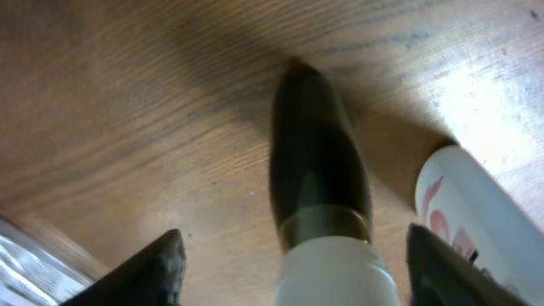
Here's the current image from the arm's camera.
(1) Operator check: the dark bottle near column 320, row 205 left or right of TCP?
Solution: The dark bottle near column 320, row 205? right.
